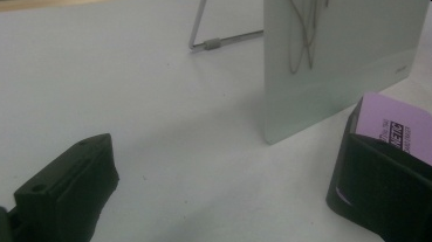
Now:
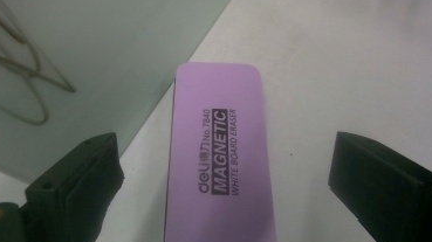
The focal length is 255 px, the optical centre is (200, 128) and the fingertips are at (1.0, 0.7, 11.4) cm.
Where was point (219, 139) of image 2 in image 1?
[395, 138]
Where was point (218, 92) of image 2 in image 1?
[397, 116]
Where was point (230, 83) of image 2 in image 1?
[407, 114]
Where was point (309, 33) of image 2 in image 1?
out of view
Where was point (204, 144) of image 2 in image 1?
[382, 135]
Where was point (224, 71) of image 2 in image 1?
[403, 107]
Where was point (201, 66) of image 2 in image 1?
[387, 98]
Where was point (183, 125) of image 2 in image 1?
[367, 120]
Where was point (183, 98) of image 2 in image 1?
[368, 108]
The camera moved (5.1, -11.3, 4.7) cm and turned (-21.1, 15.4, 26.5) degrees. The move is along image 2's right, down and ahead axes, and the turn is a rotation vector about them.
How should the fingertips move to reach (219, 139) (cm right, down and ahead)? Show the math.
Match in image 1: (395, 138)
Lens distortion: small
Corrected for the turn = (395, 138) rotated by (21.1, -15.4, -26.5) degrees = (283, -23)
Shift in y = -23 - 139 = -162 px
Pixels from centre = -23 - 128 = -151 px
Depth = (focal length * move down - pixels from centre * move ahead) / shift = (255 * (-11.3) - (-151) * 4.7) / (-162) = (-2881.5 - (-709.7)) / (-162) = -2171.8 / (-162) = 13.4 cm
Right of the camera = (x - centre x) * depth / focal length = (219 - 200) * 13.4 / 255 = 1.0 cm
Down from the camera = (y - centre y) * depth / focal length = (139 - 128) * 13.4 / 255 = 0.6 cm
From the fingertips = (right, down, depth) - fingertips = (1.0, 0.6, 13.4) - (1.0, 0.7, 11.4) = (0.0, -0.1, 2.0) cm
If I closed now, would that point be between the fingertips? no
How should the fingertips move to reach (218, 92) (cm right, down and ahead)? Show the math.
Match in image 1: (397, 116)
Lens distortion: small
Corrected for the turn = (397, 116) rotated by (21.1, -15.4, -26.5) degrees = (280, -47)
Shift in y = -47 - 92 = -139 px
Pixels from centre = -47 - 128 = -175 px
Depth = (focal length * move down - pixels from centre * move ahead) / shift = (255 * (-11.3) - (-175) * 4.7) / (-139) = (-2881.5 - (-822.5)) / (-139) = -2059 / (-139) = 14.8 cm
Right of the camera = (x - centre x) * depth / focal length = (218 - 200) * 14.8 / 255 = 1.0 cm
Down from the camera = (y - centre y) * depth / focal length = (92 - 128) * 14.8 / 255 = -2.1 cm
From the fingertips = (right, down, depth) - fingertips = (1.0, -2.1, 14.8) - (1.0, 0.7, 11.4) = (0.0, -2.8, 3.4) cm
If I closed now, would that point be between the fingertips? no
